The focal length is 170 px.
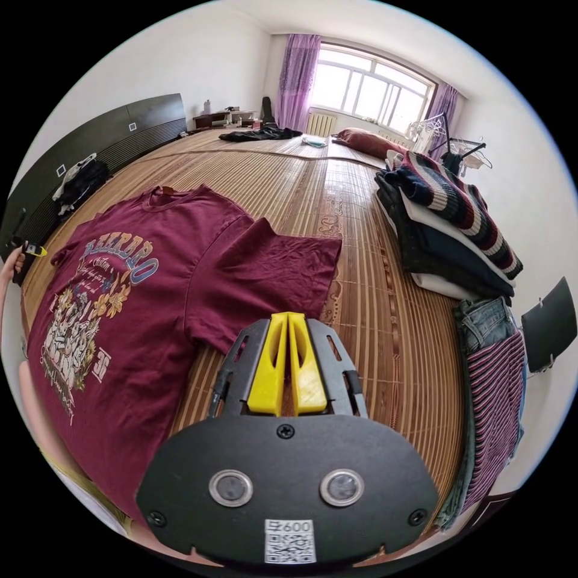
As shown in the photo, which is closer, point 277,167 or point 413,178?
point 413,178

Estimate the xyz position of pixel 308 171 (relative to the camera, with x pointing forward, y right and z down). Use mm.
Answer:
(575, 77, -498)

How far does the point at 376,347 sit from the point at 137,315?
41.0cm

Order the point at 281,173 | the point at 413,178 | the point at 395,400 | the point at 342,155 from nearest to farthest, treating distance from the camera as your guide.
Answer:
the point at 395,400 → the point at 413,178 → the point at 281,173 → the point at 342,155

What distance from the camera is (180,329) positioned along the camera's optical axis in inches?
9.07

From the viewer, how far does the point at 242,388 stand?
62mm

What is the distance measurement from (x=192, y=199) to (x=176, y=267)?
257 mm

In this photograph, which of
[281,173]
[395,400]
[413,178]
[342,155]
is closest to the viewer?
[395,400]

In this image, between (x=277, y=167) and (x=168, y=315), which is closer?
(x=168, y=315)

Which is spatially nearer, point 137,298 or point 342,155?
point 137,298

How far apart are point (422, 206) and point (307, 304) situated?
0.337 meters

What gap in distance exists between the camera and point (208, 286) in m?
0.274

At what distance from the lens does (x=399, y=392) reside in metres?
0.190

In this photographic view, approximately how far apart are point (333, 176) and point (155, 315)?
707 mm

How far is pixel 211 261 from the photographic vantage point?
30.1 cm

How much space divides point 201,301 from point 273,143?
3.843 ft

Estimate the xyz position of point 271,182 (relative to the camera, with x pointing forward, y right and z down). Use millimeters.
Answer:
(491, -59, -376)

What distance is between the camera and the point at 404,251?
0.288 meters

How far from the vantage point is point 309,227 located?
36.1 centimetres

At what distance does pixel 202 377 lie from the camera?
207mm

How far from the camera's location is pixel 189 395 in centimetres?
19.1

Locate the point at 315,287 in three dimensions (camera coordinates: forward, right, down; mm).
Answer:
(272, 43, -13)

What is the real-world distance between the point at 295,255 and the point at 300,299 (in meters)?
0.092
